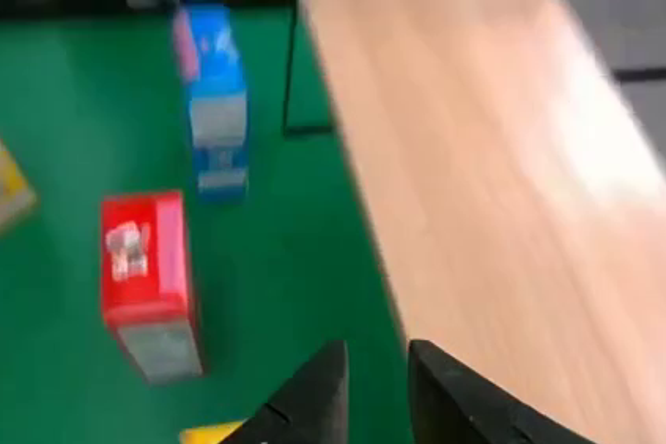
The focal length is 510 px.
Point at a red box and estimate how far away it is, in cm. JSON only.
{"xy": [148, 304], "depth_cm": 25.6}
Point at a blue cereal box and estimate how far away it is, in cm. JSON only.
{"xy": [205, 41], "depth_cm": 33.3}
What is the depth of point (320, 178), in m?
0.455
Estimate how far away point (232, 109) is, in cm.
33.4
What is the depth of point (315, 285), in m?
0.410
